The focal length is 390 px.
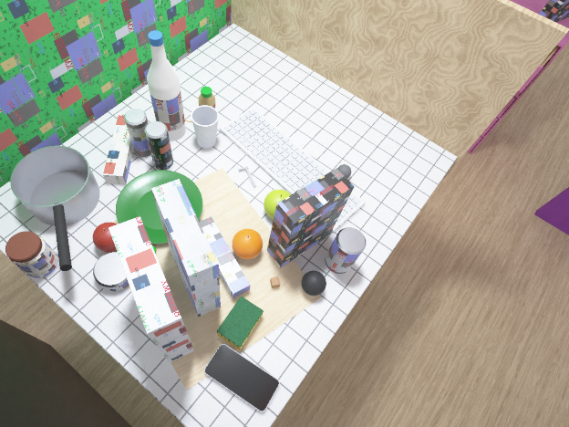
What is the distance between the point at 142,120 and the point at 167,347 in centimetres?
54.1

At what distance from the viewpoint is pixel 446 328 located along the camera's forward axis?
1885 mm

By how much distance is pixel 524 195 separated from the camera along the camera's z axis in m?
2.342

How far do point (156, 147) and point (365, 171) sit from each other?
0.562 m

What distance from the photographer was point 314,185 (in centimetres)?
79.3

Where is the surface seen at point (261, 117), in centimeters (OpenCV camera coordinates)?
(-6.8, -27.7, 114.3)

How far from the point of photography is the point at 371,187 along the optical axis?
109.0 cm

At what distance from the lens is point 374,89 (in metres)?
1.199

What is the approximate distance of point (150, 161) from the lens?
104.1 cm

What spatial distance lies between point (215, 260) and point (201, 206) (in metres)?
0.342

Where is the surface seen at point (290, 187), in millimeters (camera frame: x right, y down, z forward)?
(14, -68, 1039)

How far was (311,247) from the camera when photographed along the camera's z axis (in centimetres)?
97.5

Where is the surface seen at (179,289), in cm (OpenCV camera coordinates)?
(-23.9, 17.2, 87.6)

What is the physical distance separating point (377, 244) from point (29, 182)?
2.849 ft

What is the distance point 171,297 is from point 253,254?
0.313 metres

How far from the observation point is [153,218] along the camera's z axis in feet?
3.120

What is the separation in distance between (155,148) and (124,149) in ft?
0.369

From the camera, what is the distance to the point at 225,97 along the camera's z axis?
118.8 cm
